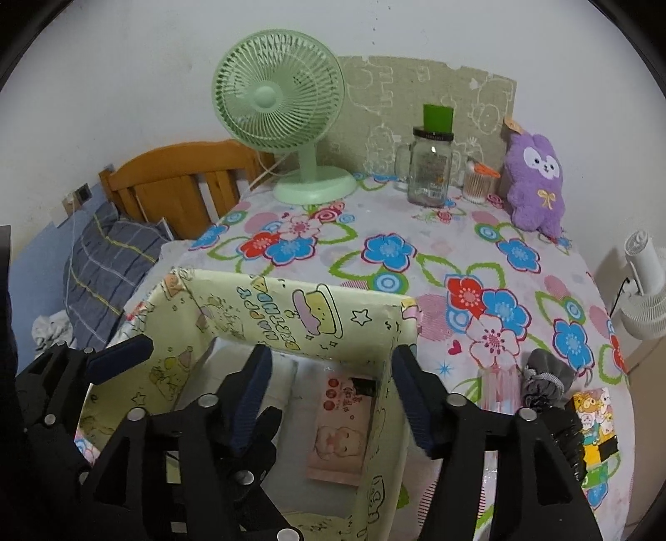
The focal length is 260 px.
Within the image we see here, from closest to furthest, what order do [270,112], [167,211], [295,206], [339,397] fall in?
1. [339,397]
2. [270,112]
3. [295,206]
4. [167,211]

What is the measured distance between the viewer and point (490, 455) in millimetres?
145

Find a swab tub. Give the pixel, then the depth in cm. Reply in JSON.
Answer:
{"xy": [477, 182], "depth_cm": 41.1}

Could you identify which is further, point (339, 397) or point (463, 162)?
point (463, 162)

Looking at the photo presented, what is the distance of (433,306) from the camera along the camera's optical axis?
0.268 meters

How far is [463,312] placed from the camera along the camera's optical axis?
257 millimetres

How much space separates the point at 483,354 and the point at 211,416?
0.801ft

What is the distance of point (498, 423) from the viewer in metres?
0.062

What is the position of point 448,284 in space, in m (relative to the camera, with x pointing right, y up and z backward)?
(0.143, 0.000, -0.290)

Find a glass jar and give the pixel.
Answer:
[431,170]

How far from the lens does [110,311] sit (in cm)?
58.6

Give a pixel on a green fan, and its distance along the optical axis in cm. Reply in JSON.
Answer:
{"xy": [287, 107], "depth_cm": 29.9}

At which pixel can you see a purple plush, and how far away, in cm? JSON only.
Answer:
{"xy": [537, 182], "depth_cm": 32.7}

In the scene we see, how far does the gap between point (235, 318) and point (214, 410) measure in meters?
0.139

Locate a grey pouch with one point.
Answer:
(545, 378)

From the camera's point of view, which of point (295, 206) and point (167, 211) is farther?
point (167, 211)

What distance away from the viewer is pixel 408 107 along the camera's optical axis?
1.382ft

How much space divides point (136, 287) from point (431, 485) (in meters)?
0.862

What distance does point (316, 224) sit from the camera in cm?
40.3

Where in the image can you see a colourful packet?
(595,420)

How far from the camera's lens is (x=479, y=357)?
217 millimetres

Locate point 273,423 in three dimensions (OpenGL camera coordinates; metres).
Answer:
(-0.027, -0.064, -0.105)

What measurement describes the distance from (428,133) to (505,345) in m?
0.330
